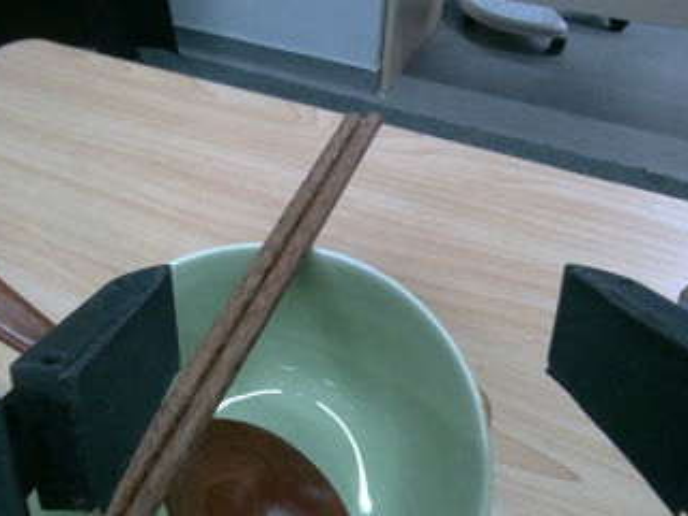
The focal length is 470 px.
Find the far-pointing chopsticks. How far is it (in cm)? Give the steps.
Position in the image: (248, 308)
Edge pixels: (227, 305), (262, 325)
Size in pixels = sqrt((262 - 227)^2 + (325 - 305)^2) = 40 px
Physical size: about 1.2 cm
Depth = focal length * physical size / size in pixels = 470 * 1.2 / 40 = 14.1 cm
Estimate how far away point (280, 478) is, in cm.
14.3
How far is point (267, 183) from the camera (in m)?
0.283
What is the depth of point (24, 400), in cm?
6.1
